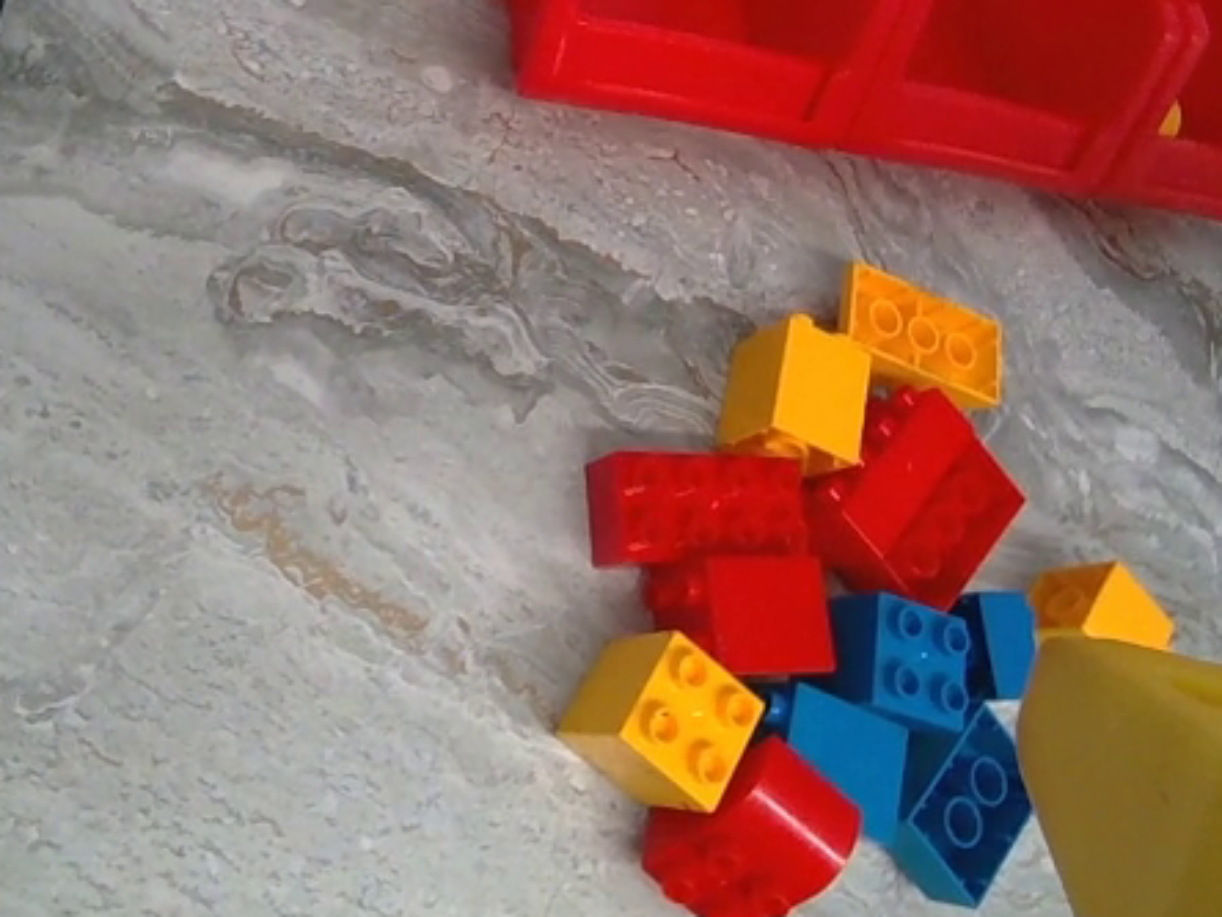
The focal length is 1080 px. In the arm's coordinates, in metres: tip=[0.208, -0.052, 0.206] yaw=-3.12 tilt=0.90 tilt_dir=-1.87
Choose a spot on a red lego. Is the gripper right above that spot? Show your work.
Red lego: at (741, 863)
Where the gripper would land: (180, 728)
Offset right in the image ~ 0.137 m
Offset up in the image ~ -0.031 m
Image right, in the arm's axes = (cos(yaw), sin(yaw)) = (cos(-3.12), sin(-3.12)) = (-1.000, -0.022)
Image up, in the arm's axes = (-sin(yaw), cos(yaw)) = (0.022, -1.000)
Move = offset right * image right + offset up * image up = 0.137 * (-1.000, -0.022) + (-0.031) * (0.022, -1.000) = (-0.138, 0.028) m
Target = tip + move = (0.208, -0.052) + (-0.138, 0.028) = (0.070, -0.024) m
Distance to move = sqrt((-0.138)**2 + 0.028**2) = 0.141 m
Lined up (within 0.02 m)? 0.141 >= 0.02, so no
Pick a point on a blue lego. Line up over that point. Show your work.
Blue lego: at (901, 648)
Where the gripper would land: (180, 728)
Offset right in the image ~ 0.193 m
Offset up in the image ~ 0.022 m
Image right, in the arm's axes = (cos(yaw), sin(yaw)) = (cos(-3.12), sin(-3.12)) = (-1.000, -0.022)
Image up, in the arm's axes = (-sin(yaw), cos(yaw)) = (0.022, -1.000)
Move = offset right * image right + offset up * image up = 0.193 * (-1.000, -0.022) + 0.022 * (0.022, -1.000) = (-0.193, -0.026) m
Target = tip + move = (0.208, -0.052) + (-0.193, -0.026) = (0.015, -0.078) m
Distance to move = sqrt((-0.193)**2 + (-0.026)**2) = 0.195 m
Lined up before moving (within 0.02 m)? 0.195 >= 0.02, so no
